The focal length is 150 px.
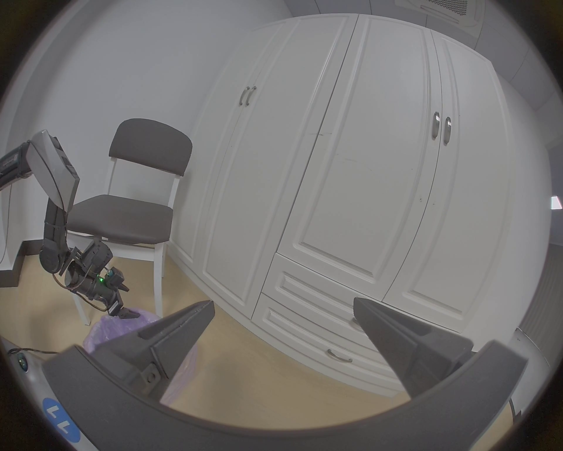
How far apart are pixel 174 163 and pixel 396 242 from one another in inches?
36.45

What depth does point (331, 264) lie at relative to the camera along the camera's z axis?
1.527 feet

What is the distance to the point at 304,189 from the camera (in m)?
0.496

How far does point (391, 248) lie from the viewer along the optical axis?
39.1cm

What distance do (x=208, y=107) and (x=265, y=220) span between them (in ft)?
2.604

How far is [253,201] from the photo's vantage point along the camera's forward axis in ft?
1.914

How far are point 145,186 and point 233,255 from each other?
2.808 feet

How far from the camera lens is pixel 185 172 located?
2.591ft

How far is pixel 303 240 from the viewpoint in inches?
19.93

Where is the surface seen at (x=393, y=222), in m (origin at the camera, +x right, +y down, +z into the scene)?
(0.332, -0.010, 0.386)

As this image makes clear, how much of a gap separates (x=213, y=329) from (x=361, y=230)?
73.0 cm

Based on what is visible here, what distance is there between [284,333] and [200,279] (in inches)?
21.29

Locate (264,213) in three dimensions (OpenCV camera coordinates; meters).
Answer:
(-0.063, -0.045, 0.565)

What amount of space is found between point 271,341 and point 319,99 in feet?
3.315

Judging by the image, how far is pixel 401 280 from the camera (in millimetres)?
376

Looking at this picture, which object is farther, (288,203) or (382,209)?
(288,203)

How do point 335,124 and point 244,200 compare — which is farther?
point 244,200

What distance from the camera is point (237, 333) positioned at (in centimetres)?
60.3

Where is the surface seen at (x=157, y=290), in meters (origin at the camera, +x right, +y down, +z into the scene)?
(-0.417, 0.218, 0.399)

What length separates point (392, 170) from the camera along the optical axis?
14.88 inches

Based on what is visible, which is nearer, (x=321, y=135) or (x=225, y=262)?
(x=321, y=135)
